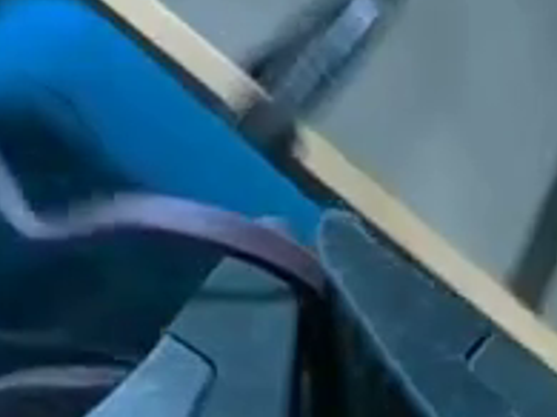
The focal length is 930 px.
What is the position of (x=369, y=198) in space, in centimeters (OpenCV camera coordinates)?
(3.0, -0.4, 31.7)

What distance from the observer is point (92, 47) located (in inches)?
8.73

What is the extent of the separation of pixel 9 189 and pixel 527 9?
59.09 inches

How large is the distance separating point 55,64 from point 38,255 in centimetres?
6.2

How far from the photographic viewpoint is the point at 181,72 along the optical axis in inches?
11.32

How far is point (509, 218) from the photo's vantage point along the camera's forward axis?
1.51 meters

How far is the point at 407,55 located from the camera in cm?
148.1

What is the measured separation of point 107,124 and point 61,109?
15 mm

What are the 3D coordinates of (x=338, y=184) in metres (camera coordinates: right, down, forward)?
(0.019, -0.009, 0.308)

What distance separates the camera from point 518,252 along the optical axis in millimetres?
1503

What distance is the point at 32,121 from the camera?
0.26 m

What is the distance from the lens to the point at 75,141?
266mm

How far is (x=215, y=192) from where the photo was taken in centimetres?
25.4
